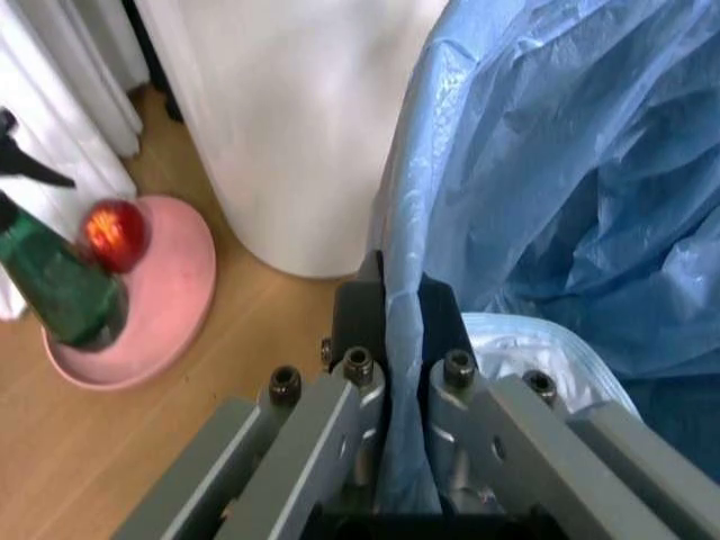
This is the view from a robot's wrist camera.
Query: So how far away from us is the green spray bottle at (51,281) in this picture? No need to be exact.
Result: 40 centimetres.
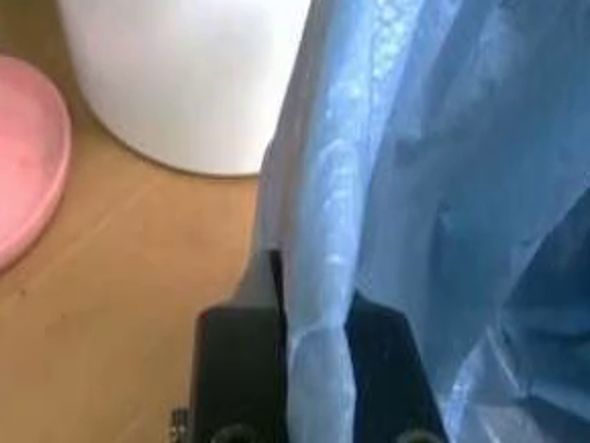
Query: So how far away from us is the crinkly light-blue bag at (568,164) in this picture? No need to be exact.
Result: 21 centimetres.
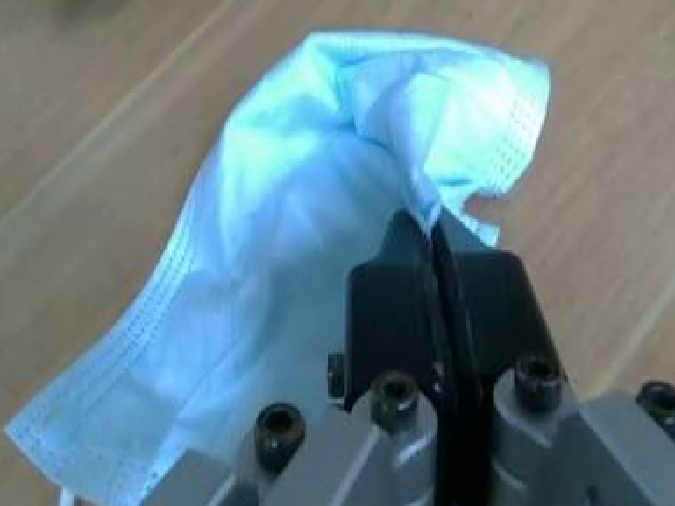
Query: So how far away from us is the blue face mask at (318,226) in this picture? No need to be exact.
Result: 15 centimetres.
